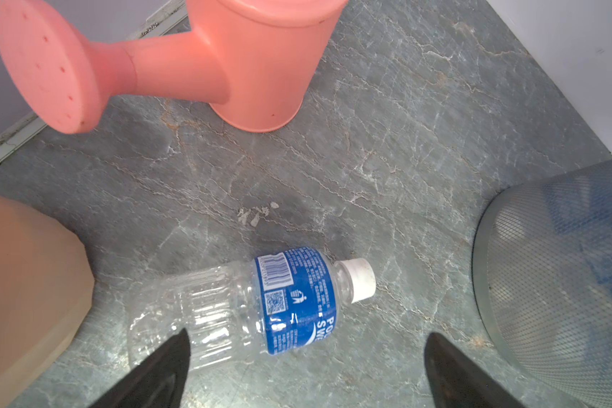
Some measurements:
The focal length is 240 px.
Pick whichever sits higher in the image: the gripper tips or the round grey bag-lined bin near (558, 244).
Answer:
The round grey bag-lined bin near (558, 244).
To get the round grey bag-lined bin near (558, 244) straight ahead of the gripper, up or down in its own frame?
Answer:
Down.
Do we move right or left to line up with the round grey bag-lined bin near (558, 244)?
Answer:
Right.
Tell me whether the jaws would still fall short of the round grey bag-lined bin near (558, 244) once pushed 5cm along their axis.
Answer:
Yes.
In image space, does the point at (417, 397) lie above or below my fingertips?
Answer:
Below.
